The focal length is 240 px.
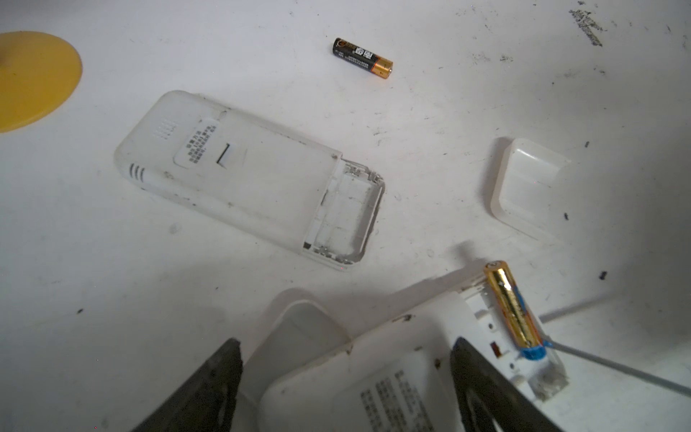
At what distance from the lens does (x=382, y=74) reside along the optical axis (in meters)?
0.168

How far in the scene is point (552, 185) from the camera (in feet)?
0.501

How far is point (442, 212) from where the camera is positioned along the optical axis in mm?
138

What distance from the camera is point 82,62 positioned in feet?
0.499

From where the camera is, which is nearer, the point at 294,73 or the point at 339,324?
the point at 339,324

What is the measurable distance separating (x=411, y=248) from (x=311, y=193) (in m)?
0.059

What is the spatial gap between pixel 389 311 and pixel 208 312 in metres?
0.084

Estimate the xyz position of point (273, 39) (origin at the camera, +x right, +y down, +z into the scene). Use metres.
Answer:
(-0.051, -0.115, 0.175)

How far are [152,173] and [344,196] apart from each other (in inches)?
3.66

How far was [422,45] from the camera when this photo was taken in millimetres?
188

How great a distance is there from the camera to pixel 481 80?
7.11 inches

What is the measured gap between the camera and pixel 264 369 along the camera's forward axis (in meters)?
0.105

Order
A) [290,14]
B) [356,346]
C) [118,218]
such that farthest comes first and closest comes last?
[290,14], [118,218], [356,346]

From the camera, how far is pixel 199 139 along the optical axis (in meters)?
0.124

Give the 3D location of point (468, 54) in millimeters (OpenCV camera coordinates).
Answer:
(97, -114, 190)

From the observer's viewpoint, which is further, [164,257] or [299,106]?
[299,106]

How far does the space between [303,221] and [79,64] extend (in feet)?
0.576
